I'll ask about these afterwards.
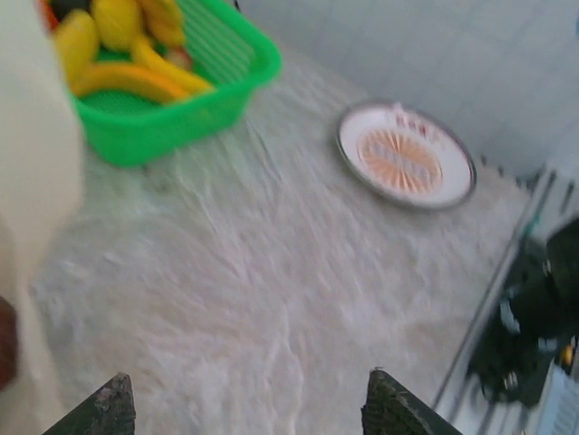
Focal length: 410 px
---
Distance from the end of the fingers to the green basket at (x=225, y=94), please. 15.7 inches
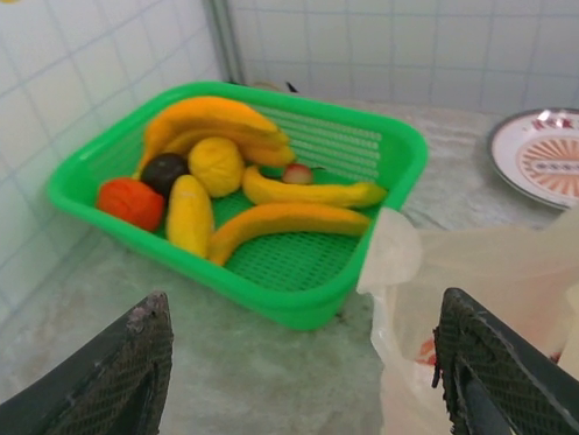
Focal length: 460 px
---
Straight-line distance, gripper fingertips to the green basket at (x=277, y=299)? 10.2 inches
